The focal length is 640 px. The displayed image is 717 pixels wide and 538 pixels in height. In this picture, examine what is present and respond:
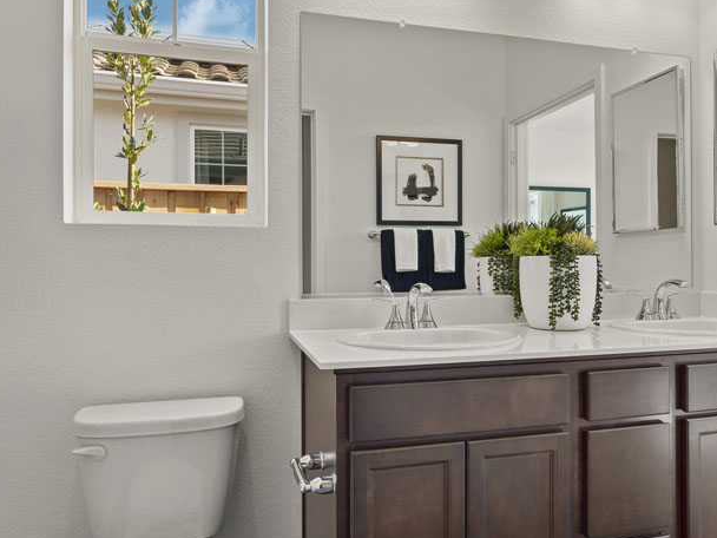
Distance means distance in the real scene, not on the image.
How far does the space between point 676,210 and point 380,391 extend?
62.6 inches

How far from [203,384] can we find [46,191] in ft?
2.28

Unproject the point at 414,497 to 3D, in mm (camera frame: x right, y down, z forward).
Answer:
(131, 534, 1461)

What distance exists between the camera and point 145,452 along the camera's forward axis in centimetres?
163

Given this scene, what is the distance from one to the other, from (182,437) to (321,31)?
1293 millimetres

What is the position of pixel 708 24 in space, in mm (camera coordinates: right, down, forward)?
(1309, -908, 2426)

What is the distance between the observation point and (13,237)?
1806mm

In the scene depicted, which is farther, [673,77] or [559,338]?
[673,77]

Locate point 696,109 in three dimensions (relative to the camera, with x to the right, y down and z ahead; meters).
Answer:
(1.28, -0.60, 2.44)

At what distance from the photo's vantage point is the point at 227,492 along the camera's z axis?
1.71 meters

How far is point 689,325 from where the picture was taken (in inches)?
86.5

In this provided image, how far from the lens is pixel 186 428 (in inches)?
65.1

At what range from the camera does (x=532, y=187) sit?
2.24m

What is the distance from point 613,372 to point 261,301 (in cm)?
103

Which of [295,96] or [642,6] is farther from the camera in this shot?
[642,6]

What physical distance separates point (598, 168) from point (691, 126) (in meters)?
0.44

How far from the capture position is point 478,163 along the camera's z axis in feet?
7.16

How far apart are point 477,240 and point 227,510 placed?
1.18 meters

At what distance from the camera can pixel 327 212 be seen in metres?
2.05

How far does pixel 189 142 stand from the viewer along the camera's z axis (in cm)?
200

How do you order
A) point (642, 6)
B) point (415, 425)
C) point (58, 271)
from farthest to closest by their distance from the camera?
point (642, 6) → point (58, 271) → point (415, 425)

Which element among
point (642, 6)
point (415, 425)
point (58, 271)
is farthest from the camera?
point (642, 6)

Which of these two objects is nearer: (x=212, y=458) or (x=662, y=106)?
(x=212, y=458)
